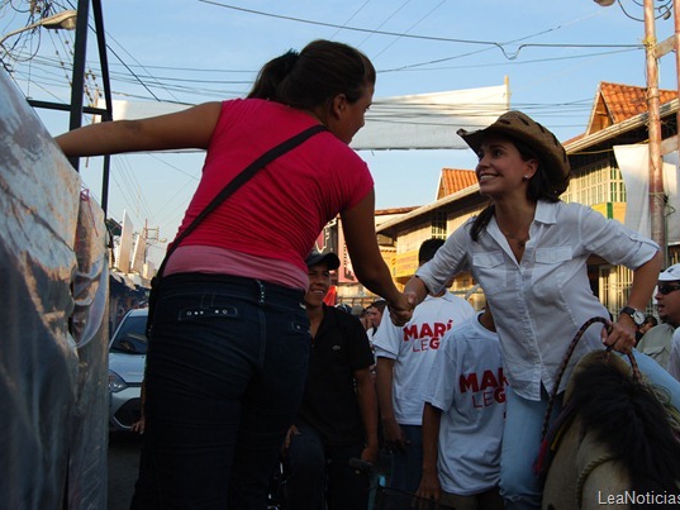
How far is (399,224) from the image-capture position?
33.6 m

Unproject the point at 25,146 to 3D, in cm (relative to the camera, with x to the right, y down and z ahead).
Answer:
(-67, -23, 161)

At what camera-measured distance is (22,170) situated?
1.56 metres

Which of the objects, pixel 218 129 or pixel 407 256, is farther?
pixel 407 256

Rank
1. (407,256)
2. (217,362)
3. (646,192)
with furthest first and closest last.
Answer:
(407,256)
(646,192)
(217,362)

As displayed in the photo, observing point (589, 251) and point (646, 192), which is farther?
point (646, 192)

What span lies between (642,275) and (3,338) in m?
2.58

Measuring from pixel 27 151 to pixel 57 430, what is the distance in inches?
25.7

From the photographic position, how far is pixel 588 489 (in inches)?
90.8

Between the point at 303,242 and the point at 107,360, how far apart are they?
4.22 ft

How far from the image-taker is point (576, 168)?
19953 millimetres

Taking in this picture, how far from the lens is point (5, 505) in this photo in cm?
144

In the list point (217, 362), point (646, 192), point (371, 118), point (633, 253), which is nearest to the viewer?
point (217, 362)

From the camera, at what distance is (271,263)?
2.05 m

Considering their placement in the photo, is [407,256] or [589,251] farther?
[407,256]

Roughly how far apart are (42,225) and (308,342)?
819mm

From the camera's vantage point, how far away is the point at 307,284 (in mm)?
2236

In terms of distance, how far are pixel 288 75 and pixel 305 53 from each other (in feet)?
0.29

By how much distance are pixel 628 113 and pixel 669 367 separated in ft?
57.5

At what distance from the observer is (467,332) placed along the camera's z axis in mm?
4222

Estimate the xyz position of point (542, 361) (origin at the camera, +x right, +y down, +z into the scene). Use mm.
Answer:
(857, 450, 3161)

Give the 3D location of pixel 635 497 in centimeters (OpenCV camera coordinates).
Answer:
(85, 70, 216)

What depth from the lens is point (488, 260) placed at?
11.2ft
